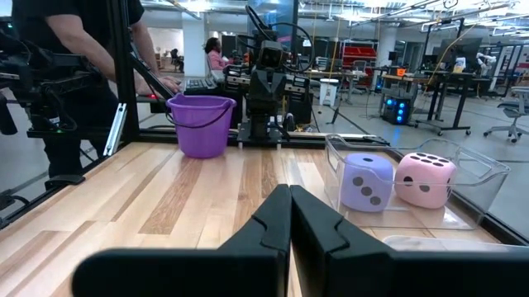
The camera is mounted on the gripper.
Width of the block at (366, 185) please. 3.0 in wide.
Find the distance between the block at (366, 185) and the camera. About 17.2 in.
